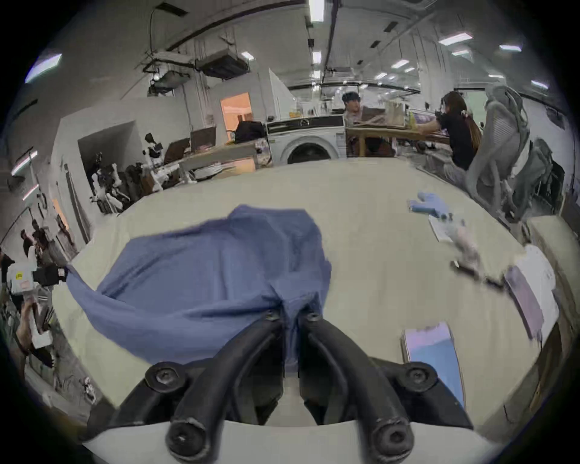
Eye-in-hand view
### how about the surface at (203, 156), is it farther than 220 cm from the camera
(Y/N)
N

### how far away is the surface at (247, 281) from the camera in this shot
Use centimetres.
25.6 cm

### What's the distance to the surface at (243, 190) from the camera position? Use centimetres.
68.7 cm

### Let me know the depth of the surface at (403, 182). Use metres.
0.542 m

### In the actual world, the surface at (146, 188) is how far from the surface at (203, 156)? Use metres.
4.114 m

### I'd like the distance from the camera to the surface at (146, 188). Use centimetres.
351.4 cm

